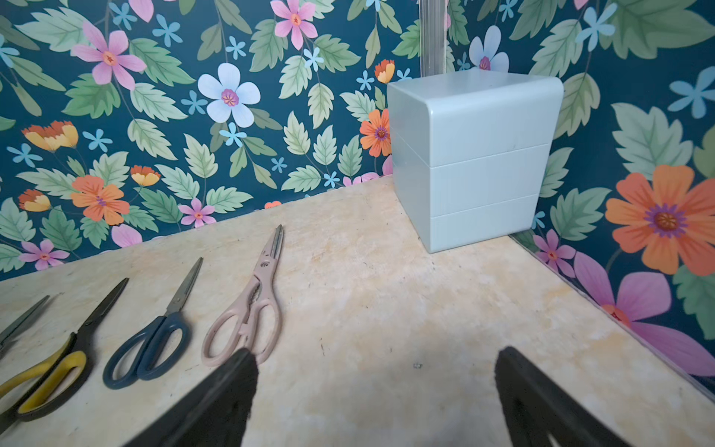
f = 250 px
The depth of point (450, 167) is 0.261 meters.
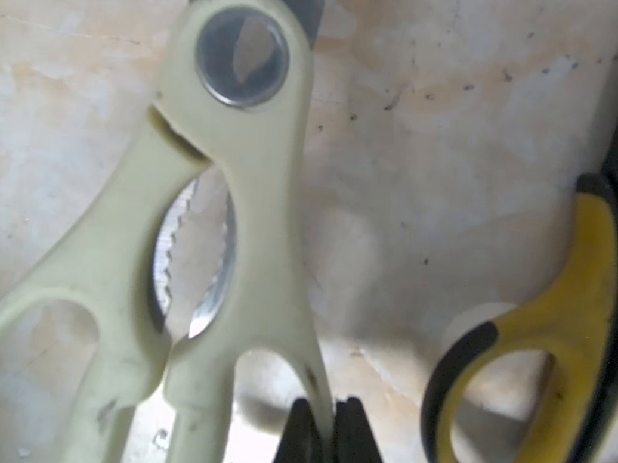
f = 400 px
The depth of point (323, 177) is 0.110 meters.
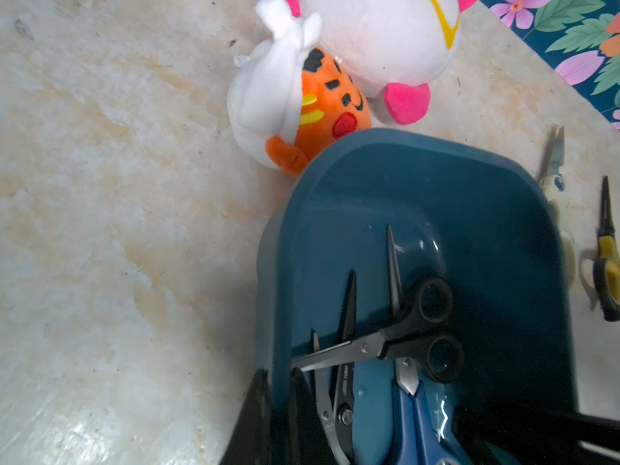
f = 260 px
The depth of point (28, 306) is 0.116 meters.
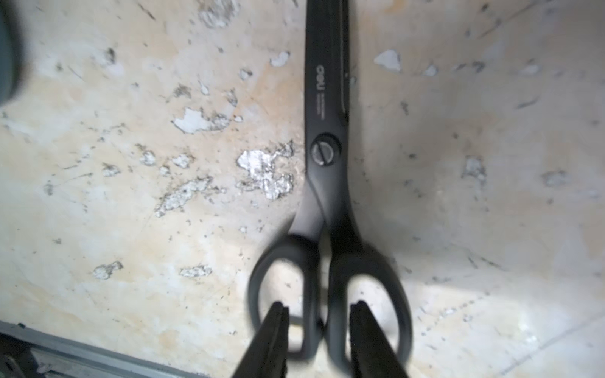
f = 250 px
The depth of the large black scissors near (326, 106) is 0.082 meters.
